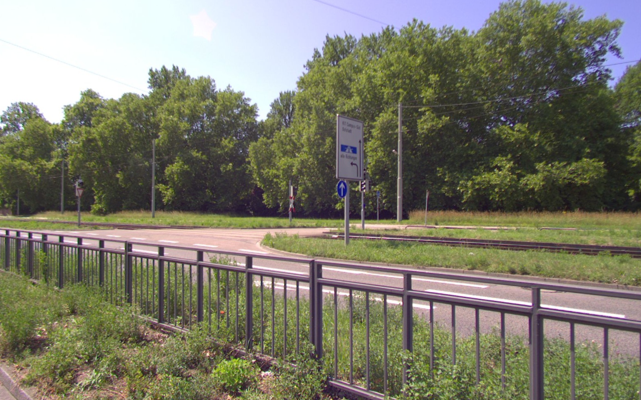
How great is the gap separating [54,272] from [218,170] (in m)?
59.7

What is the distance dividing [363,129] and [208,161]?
52574 mm

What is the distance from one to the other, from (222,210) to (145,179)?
18711 mm

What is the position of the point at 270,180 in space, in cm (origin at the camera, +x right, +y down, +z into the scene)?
(-642, -243, 5121)

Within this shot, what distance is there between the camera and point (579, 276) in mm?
9163

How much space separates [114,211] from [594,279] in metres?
68.6

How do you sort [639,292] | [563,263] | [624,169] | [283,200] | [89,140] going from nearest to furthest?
[639,292]
[563,263]
[624,169]
[283,200]
[89,140]

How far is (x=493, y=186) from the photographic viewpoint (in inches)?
1524

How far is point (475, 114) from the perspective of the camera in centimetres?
4425

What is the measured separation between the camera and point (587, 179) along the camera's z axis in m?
37.8

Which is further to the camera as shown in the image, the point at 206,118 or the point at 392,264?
the point at 206,118

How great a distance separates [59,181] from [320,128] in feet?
189

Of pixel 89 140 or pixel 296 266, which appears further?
pixel 89 140

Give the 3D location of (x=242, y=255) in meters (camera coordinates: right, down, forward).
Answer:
(-2.75, 1.90, 14.07)

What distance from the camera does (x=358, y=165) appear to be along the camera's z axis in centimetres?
1446

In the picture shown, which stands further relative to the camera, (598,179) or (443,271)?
(598,179)

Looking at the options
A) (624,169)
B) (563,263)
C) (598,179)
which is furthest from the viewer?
(624,169)

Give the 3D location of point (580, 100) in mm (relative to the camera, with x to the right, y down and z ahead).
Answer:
(26510, -9920, 44059)

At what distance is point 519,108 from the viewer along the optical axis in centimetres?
4282

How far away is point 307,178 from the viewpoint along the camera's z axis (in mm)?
49990

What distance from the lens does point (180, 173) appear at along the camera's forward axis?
59.0 meters

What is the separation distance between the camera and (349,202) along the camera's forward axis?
45.4 meters

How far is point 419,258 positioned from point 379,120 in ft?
106
